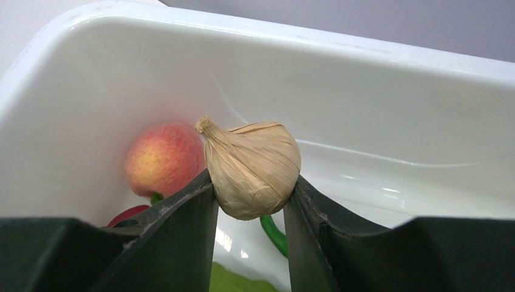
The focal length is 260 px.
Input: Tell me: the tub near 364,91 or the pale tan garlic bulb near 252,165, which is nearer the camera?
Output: the pale tan garlic bulb
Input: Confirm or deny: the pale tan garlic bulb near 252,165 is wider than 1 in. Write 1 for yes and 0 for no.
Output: 1
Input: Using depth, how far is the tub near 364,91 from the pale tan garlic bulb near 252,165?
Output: About 11.0 cm, straight-line.
